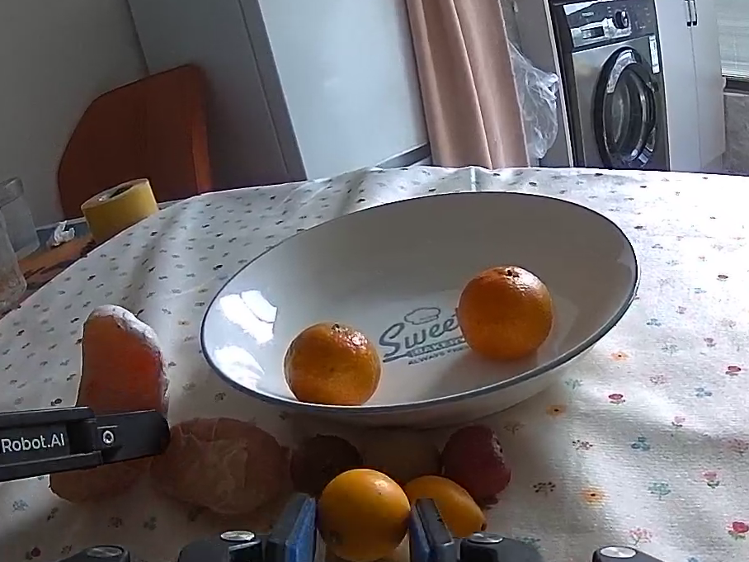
Query: Teleop here, how wide is the orange @ x=506, y=307 so I can set the jaws (meters)? Digits only.
Result: 0.04
Query: The white bowl @ x=387, y=270 vs the orange @ x=506, y=307, which is nearer the lens?
Result: orange
